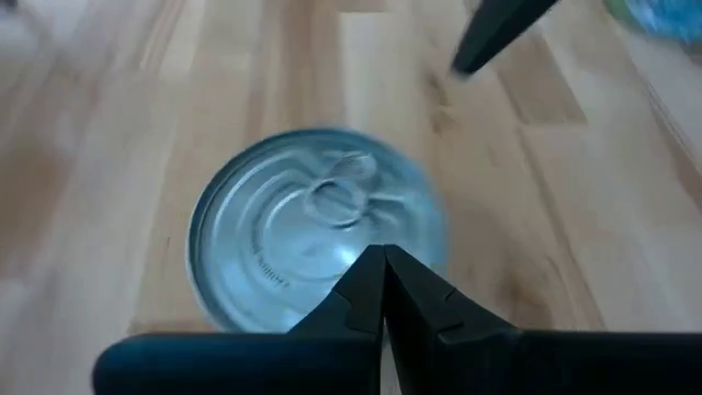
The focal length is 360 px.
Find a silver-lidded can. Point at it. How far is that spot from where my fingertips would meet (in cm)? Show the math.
Where the fingertips would meet: pixel (386, 263), depth ≈ 11.0 cm
Silver-lidded can: pixel (320, 193), depth ≈ 12.1 cm
Ahead = object depth - fingertip depth = 12.1 - 11.0 = 1.1 cm
Right of the fingertips ≈ -2.1 cm
Down from the fingertips ≈ -2.2 cm
Total distance = √(ahead² + right² + down²) = √(1.1² + (-2.1)² + (-2.2)²) = 3.2 cm
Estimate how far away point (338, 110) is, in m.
0.192
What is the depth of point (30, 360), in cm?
12.1
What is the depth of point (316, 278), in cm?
11.2
